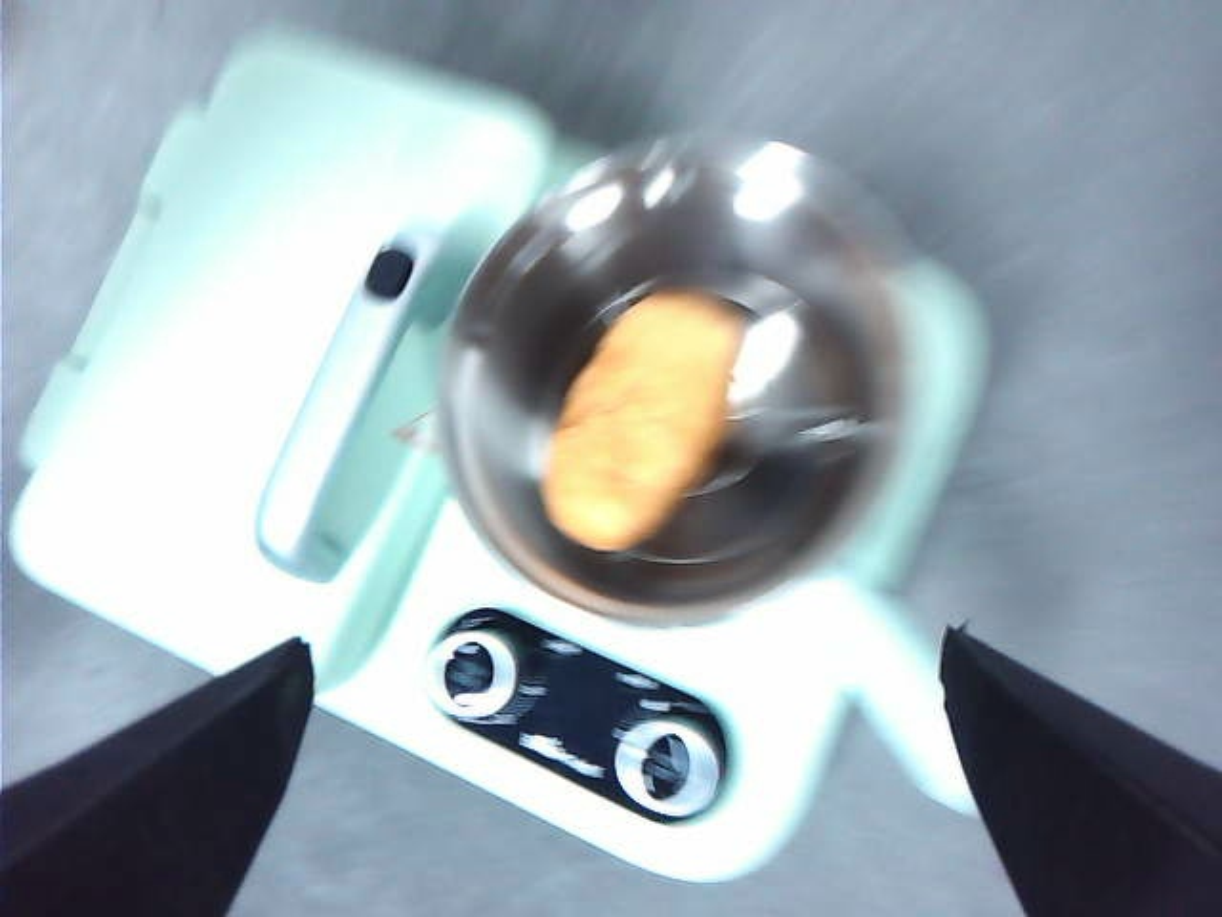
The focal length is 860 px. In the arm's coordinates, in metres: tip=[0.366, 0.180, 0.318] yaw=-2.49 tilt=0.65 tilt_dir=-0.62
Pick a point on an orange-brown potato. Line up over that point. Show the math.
Orange-brown potato: pixel (638, 413)
Where the gripper would land: (749, 669)
Offset right in the picture: about -0.026 m
Offset up in the picture: about 0.079 m
Picture right, in the arm's axes = (cos(yaw), sin(yaw)) = (cos(-2.49), sin(-2.49)) = (-0.795, -0.606)
Picture up, in the arm's axes = (-sin(yaw), cos(yaw)) = (0.606, -0.795)
Move = offset right * picture right + offset up * picture up = -0.026 * (-0.795, -0.606) + 0.079 * (0.606, -0.795) = (0.069, -0.047) m
Target = tip + move = (0.366, 0.180) + (0.069, -0.047) = (0.435, 0.133) m
Length of the move = sqrt(0.069^2 + (-0.047)^2) = 0.083 m
Lined up before the move (within 0.02 m)? 0.083 >= 0.02, so no
